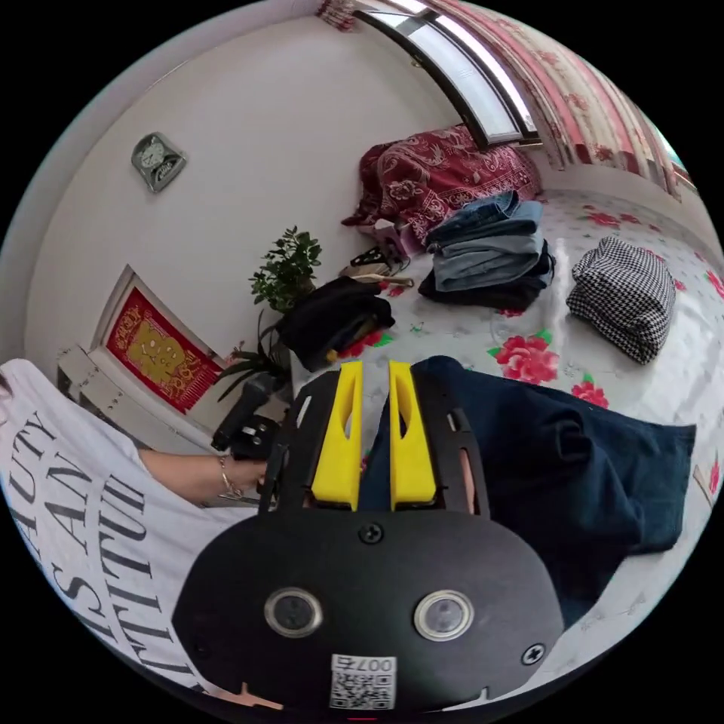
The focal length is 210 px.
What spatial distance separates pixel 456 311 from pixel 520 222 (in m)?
0.352

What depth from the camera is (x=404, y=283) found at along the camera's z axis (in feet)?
3.122

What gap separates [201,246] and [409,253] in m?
1.371

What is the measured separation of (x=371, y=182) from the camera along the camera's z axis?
1104mm

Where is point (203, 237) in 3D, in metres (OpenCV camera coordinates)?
(-1.074, -0.881, 1.008)

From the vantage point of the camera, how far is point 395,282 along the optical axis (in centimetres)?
99.1

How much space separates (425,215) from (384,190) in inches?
13.27

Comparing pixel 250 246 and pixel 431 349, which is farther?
pixel 250 246

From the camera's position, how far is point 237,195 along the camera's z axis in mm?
962

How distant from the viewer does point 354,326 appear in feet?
2.514

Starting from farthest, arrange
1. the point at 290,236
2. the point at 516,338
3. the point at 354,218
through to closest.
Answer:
the point at 354,218 > the point at 290,236 > the point at 516,338

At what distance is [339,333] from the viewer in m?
0.750

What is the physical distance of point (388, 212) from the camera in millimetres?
1118

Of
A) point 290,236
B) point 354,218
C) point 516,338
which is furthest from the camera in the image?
point 354,218

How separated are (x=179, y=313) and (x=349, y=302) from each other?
1432mm

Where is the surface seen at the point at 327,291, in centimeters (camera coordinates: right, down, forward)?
(-13.6, -29.4, 76.5)

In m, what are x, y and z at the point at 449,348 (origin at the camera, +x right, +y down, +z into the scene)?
(0.247, -0.058, 0.575)

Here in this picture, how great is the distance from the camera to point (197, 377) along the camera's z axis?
185.4cm

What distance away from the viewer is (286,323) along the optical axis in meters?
0.761

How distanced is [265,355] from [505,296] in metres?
1.407

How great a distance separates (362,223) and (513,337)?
52.16 inches

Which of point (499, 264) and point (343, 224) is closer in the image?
point (499, 264)

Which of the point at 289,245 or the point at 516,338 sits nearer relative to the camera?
the point at 516,338
